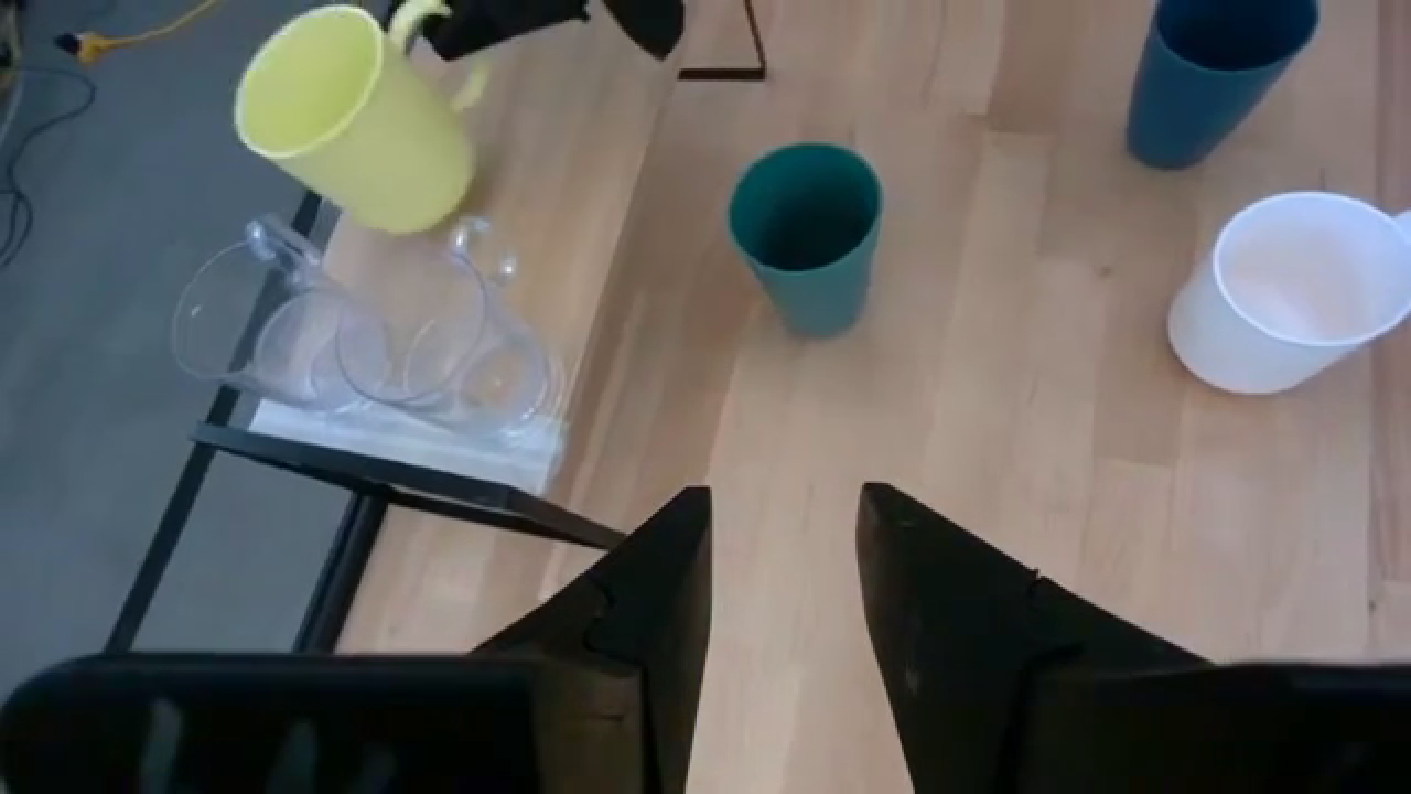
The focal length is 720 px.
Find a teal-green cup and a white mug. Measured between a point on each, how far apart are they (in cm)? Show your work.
Teal-green cup: at (805, 201), depth ≈ 44.6 cm
White mug: at (1295, 294), depth ≈ 41.0 cm
Difference across the image ≈ 28.7 cm
Depth difference = 44.6 - 41.0 = 3.6 cm
Total distance = √(difference across the image² + depth difference²) = √(28.7² + 3.6²) = 28.9 cm
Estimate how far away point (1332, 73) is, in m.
0.47
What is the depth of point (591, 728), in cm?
5.1
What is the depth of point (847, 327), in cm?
48.7
